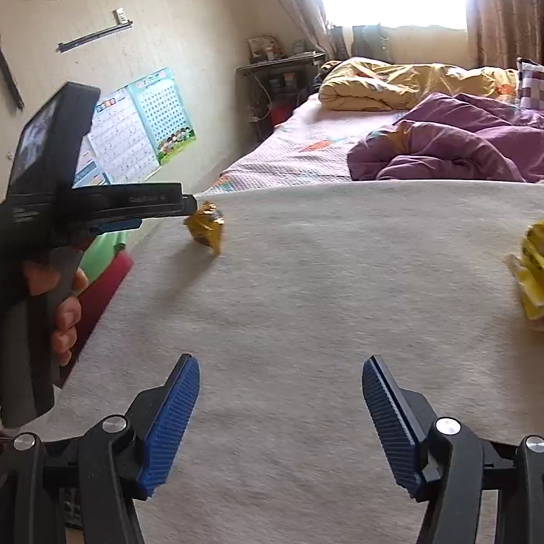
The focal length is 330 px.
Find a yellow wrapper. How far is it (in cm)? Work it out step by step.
Position in the image: (206, 221)
Edges: (196, 241), (223, 217)
Apparent size = sqrt((223 - 196)^2 + (241 - 217)^2) = 36 px
True size ≈ 3.7 cm
Depth = focal length * true size / apparent size = 330 * 3.7 / 36 = 33.9 cm
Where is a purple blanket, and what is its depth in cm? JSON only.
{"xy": [463, 137], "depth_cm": 63.0}
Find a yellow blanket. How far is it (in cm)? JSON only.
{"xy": [359, 83], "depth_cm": 141.5}
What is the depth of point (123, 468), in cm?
6.3
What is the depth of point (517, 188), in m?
0.293
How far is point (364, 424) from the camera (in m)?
0.175
